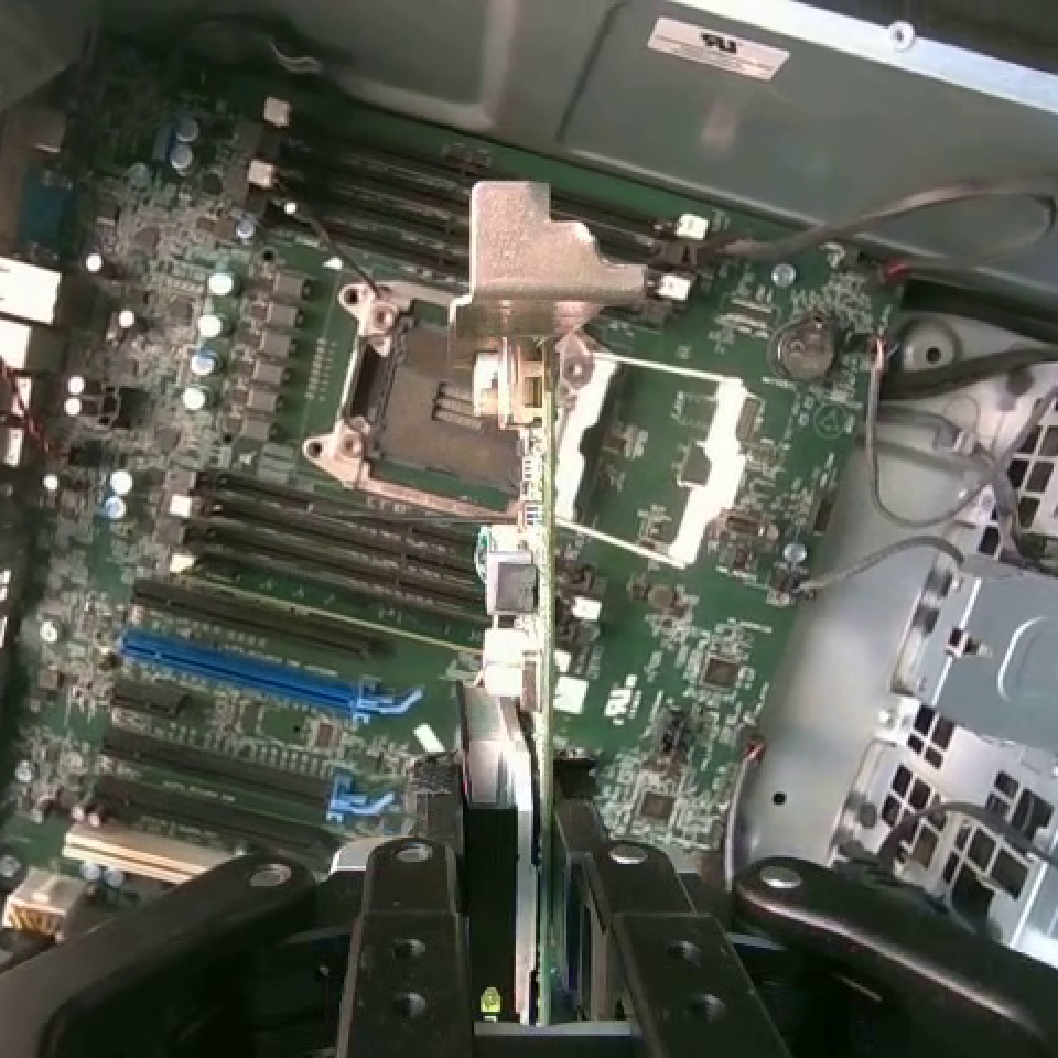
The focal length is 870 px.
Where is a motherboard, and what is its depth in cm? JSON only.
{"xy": [270, 474], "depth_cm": 31.9}
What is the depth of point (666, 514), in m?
0.322
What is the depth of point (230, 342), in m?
0.311
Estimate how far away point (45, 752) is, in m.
0.338
